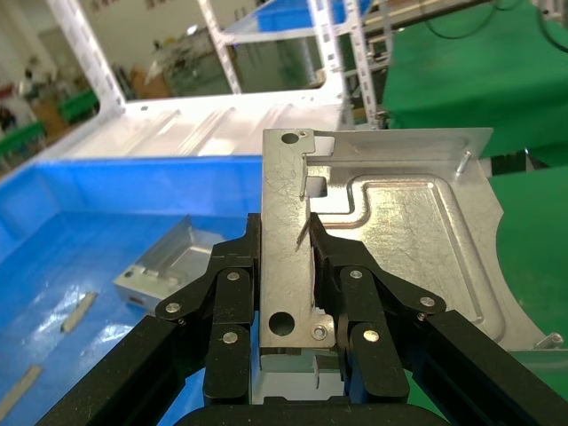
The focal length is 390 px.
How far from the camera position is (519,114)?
1.25 m

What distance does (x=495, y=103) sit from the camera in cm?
124.7

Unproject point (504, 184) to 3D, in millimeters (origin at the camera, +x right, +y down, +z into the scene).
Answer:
(416, -54, 759)

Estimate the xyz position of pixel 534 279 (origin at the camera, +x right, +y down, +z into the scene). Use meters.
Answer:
(0.355, 0.094, 0.570)

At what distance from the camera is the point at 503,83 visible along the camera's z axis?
1.24m

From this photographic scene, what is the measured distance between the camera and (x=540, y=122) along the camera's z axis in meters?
1.25

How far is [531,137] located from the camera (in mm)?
1275

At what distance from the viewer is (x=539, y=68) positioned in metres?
1.25

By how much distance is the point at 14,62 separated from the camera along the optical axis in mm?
4798

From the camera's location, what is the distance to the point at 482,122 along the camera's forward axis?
1286 millimetres

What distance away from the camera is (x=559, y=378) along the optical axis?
0.45m

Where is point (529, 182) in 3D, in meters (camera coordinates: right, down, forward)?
(0.453, -0.056, 0.745)
